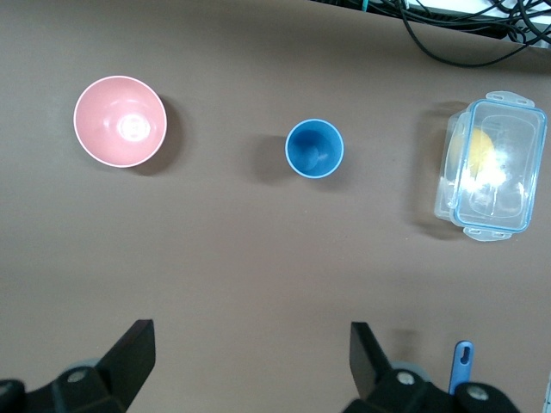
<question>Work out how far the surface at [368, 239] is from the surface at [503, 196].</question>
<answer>8.8 in</answer>
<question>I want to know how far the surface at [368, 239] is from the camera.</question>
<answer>23.2 in</answer>
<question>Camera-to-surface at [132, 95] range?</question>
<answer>20.5 in</answer>
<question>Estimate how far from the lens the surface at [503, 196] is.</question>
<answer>21.0 in</answer>
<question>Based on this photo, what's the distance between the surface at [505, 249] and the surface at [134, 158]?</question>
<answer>26.5 in</answer>
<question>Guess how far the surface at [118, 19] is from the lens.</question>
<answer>21.1 in</answer>
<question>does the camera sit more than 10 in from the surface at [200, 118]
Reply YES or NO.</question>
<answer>YES</answer>
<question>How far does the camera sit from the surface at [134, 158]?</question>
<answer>20.7 in</answer>
